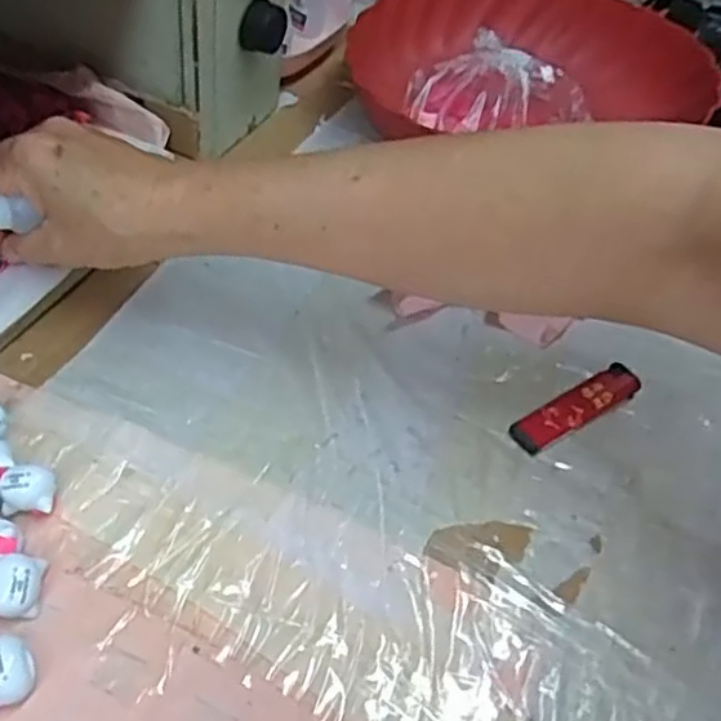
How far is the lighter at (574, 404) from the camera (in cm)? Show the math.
Edge pixels: (516, 444), (634, 374)
Physical span ~ 7.0 cm
Span in pixels = sqrt((634 - 516)**2 + (444 - 374)**2) = 137 px
Focal length ~ 810 px
Depth = focal length * physical span / span in pixels = 810 * 7.0 / 137 = 41.4 cm
